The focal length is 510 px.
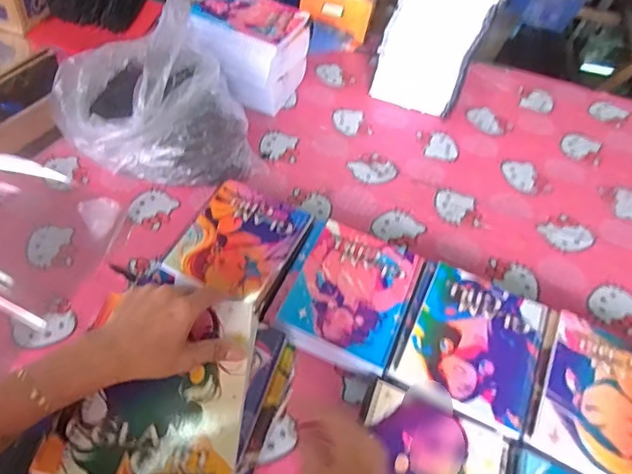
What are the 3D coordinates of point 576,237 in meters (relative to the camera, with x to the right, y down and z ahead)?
(0.411, -0.001, 0.936)

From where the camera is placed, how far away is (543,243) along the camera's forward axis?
91.6 cm

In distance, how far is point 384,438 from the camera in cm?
61.2

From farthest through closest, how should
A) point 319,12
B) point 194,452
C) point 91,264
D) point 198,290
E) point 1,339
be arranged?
point 319,12
point 91,264
point 1,339
point 198,290
point 194,452

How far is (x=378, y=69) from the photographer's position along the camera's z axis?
1076 mm

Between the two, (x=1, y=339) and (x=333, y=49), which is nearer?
(x=1, y=339)

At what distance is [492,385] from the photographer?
68.1 centimetres

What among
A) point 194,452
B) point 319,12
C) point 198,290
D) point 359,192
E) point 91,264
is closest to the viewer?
point 194,452

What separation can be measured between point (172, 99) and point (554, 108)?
82.8 centimetres

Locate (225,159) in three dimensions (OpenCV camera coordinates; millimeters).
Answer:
(-153, -129, 834)

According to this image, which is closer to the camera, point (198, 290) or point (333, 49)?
point (198, 290)

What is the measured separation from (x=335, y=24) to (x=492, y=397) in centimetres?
87.9

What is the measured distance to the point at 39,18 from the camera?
109.0 cm

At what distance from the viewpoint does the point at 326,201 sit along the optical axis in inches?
34.92

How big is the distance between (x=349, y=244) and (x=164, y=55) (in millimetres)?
386

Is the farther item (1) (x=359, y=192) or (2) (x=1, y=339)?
(1) (x=359, y=192)

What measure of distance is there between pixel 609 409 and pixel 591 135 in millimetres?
634

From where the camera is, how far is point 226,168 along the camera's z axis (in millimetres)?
841

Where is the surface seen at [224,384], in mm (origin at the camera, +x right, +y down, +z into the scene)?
(-91, 143, 492)

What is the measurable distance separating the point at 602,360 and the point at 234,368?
495 millimetres

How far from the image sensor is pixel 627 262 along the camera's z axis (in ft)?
3.045

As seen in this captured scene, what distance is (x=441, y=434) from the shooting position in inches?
24.68

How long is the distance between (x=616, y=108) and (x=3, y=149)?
122.0 cm
